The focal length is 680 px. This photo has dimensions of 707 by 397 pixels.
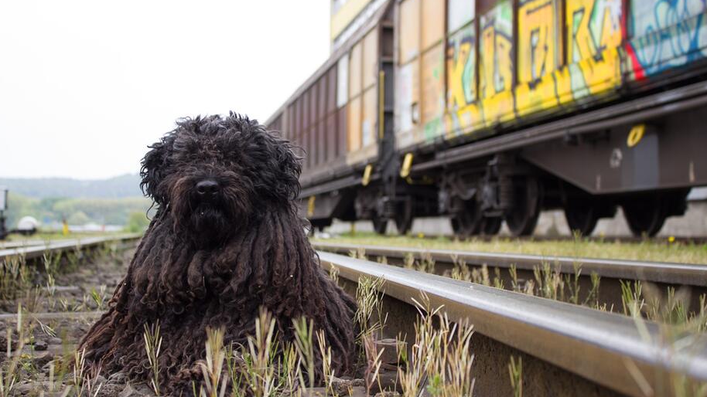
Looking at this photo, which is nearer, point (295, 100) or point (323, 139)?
point (323, 139)

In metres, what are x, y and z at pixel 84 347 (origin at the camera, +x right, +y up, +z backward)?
(-1.01, -0.56, -2.55)

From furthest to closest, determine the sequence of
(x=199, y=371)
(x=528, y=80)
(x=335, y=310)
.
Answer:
(x=528, y=80)
(x=335, y=310)
(x=199, y=371)

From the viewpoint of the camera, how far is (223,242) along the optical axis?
2.41 m

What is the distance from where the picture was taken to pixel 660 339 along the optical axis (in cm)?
113

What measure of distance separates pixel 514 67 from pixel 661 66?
2653 millimetres

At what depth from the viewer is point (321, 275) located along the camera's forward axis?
2.67 metres

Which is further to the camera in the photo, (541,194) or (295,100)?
(295,100)

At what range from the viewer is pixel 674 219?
16603mm

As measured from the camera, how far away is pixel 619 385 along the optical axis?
1137mm

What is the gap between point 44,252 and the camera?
244 inches

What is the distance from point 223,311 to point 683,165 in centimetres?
558

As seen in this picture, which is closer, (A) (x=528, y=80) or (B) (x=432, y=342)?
(B) (x=432, y=342)

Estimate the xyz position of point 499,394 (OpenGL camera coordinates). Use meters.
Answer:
(0.41, -0.55, -1.91)

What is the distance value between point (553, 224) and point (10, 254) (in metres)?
18.0

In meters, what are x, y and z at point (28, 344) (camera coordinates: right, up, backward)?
(-1.45, -0.65, -3.00)

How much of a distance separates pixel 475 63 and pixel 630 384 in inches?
358

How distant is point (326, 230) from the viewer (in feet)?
92.1

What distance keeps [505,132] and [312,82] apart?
1150 centimetres

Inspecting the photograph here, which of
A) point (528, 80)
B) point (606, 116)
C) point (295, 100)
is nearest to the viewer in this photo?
point (606, 116)

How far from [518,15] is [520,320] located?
7897 mm

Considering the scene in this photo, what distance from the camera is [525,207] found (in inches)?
410

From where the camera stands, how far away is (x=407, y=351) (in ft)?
8.57
